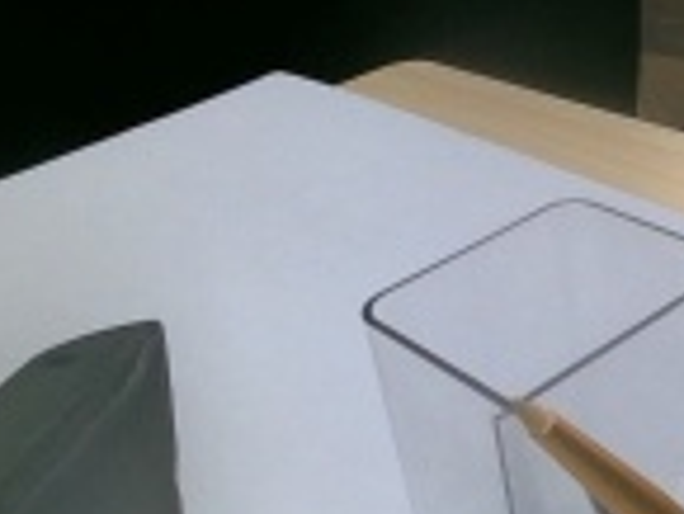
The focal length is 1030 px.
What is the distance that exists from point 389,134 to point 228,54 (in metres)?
0.509

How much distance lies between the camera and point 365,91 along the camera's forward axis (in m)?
0.675

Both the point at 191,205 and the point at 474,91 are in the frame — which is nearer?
the point at 191,205

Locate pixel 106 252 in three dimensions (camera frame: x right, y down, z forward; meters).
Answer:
(-0.105, -0.002, 0.487)

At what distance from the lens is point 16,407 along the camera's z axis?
0.267ft

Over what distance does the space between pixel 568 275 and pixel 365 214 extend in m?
0.246

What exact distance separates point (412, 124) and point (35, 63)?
47.0 centimetres

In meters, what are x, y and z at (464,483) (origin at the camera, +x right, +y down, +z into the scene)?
(0.024, 0.043, 0.193)

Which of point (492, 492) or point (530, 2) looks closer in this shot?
point (492, 492)

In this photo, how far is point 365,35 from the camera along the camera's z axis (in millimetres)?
1116

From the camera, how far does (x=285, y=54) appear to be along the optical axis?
3.466ft

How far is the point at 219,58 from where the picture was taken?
3.320ft

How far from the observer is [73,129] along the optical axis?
3.085 ft

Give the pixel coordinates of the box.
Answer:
[554,365]

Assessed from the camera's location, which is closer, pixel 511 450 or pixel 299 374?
pixel 511 450

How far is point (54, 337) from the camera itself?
0.426m

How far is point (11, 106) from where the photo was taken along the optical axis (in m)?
0.905

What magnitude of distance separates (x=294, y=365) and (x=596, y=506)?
0.740ft
